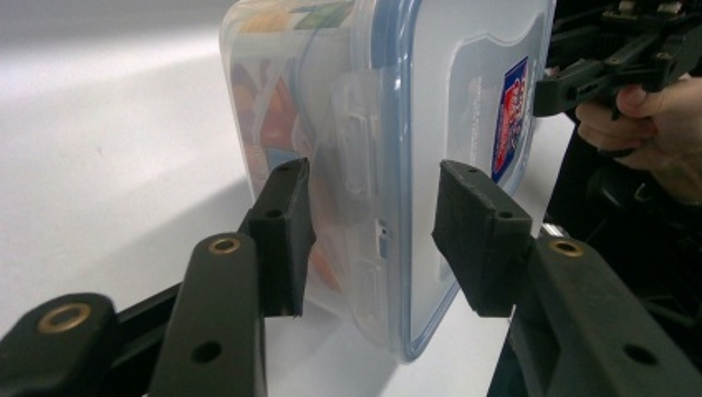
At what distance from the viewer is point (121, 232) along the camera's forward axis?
5.46 inches

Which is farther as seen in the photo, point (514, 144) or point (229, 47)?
point (514, 144)

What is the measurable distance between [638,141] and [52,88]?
1.231 feet

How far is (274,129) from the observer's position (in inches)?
5.34

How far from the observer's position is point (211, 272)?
6.8 centimetres

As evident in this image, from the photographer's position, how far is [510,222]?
0.258 ft

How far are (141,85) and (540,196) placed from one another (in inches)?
13.42

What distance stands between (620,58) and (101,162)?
282mm

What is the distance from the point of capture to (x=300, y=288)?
0.289ft

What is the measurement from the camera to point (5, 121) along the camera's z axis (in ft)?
0.450

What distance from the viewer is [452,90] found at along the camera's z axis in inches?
5.41

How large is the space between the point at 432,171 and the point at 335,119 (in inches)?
1.81

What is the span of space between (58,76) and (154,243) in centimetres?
8.9

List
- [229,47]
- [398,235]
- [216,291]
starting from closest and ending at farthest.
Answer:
[216,291], [398,235], [229,47]

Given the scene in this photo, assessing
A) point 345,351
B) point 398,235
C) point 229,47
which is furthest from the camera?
point 345,351

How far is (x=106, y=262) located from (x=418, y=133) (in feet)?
0.395

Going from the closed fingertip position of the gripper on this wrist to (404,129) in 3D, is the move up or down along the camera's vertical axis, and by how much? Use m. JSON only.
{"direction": "up", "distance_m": 0.021}

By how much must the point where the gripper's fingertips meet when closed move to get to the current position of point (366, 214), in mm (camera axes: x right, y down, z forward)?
(-5, 3, 4)

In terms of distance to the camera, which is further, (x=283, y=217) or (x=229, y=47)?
(x=229, y=47)

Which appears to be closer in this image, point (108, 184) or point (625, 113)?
point (108, 184)

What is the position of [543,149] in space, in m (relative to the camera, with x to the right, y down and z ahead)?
(0.224, -0.057, 0.416)

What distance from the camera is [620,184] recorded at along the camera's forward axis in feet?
1.231

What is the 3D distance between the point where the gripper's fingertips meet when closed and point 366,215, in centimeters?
0.8

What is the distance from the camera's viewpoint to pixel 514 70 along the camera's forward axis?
19.7cm

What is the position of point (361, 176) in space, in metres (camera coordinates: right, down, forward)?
(0.003, -0.007, 0.109)

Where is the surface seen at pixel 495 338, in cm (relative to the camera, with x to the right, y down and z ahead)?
(8.8, 8.5, 21.8)

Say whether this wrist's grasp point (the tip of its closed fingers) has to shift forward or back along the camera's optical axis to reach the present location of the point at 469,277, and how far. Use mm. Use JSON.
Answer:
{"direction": "back", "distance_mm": 20}
